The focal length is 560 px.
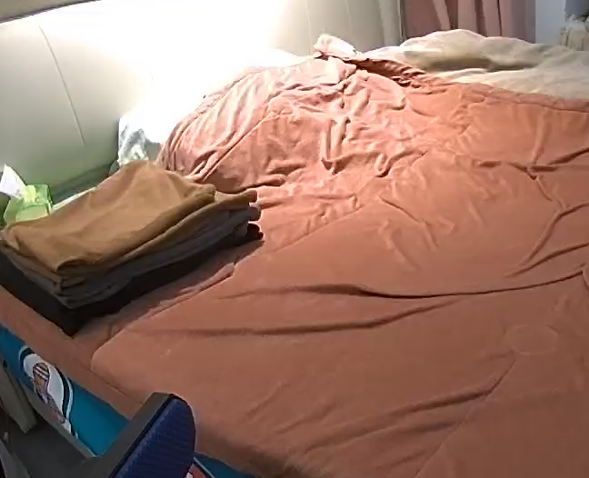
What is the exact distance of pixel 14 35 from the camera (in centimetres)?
113.1

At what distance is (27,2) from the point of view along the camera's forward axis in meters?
1.152

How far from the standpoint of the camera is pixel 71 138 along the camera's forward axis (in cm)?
127.4

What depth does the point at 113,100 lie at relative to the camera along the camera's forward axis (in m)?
1.363
